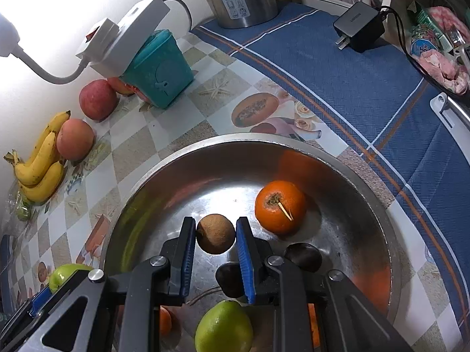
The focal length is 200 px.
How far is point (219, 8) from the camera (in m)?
0.27
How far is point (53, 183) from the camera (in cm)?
29.5
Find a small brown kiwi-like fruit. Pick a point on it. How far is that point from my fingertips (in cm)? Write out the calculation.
Where the fingertips would meet: at (214, 226), depth ≈ 12.9 cm
Small brown kiwi-like fruit: at (215, 232), depth ≈ 11.4 cm
Ahead = object depth − fingertip depth = 11.4 − 12.9 = -1.5 cm
Right of the fingertips ≈ 0.0 cm
Down from the fingertips ≈ -0.1 cm
Distance = √(ahead² + right² + down²) = √((-1.5)² + 0.0² + (-0.1)²) = 1.5 cm
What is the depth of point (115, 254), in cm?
16.2
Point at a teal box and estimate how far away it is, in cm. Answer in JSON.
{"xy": [160, 70], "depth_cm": 21.9}
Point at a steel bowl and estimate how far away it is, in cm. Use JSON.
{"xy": [217, 175], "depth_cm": 17.3}
